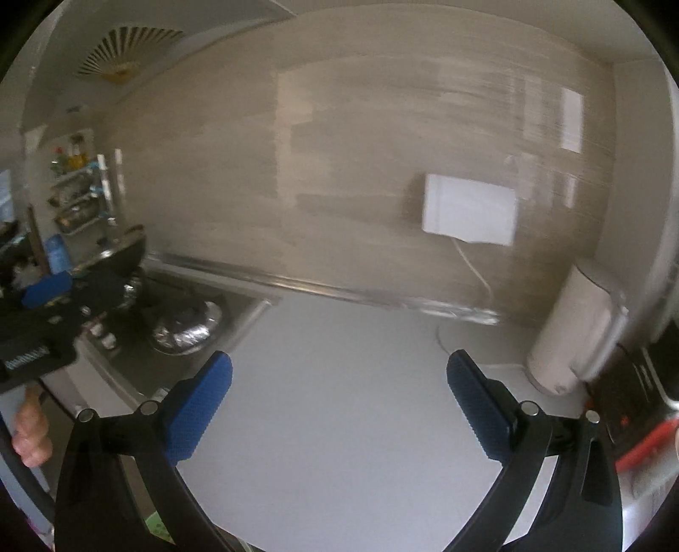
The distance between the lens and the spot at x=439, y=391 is 16.5 inches.
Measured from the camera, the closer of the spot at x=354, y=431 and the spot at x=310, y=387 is the spot at x=354, y=431.
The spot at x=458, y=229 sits 17.8 inches from the camera.
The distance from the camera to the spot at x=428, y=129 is 16.7 inches.
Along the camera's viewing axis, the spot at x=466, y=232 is 17.6 inches out.
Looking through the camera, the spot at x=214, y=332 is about 21.4 inches away.
